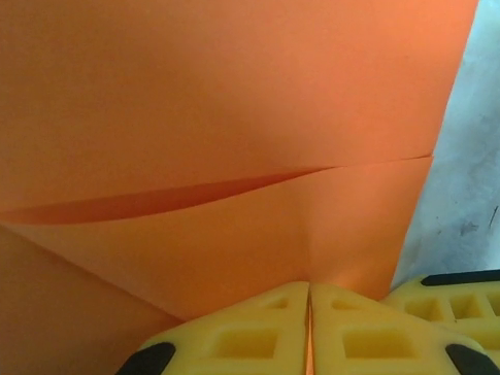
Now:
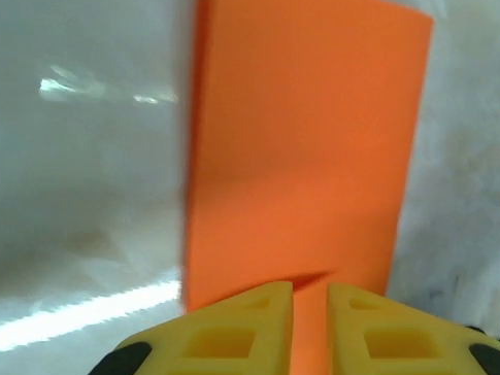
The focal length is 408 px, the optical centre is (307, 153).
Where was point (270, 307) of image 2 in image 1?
on the gripper
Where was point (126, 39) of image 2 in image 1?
out of view
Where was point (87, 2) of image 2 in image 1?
out of view
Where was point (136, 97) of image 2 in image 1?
out of view
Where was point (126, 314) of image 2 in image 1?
out of view
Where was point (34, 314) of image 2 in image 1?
out of view
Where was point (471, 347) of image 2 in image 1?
on the gripper
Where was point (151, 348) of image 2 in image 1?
on the gripper
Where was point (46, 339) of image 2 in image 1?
out of view
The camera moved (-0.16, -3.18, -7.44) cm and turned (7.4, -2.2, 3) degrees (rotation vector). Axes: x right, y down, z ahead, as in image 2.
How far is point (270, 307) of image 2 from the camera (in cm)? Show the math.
Same point in image 1: it moves with the camera, so can't triangulate
Estimated depth ≈ 7.7 cm
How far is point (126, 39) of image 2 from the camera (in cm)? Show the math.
Same point in image 1: out of view, so can't triangulate
Estimated depth ≈ 9.7 cm
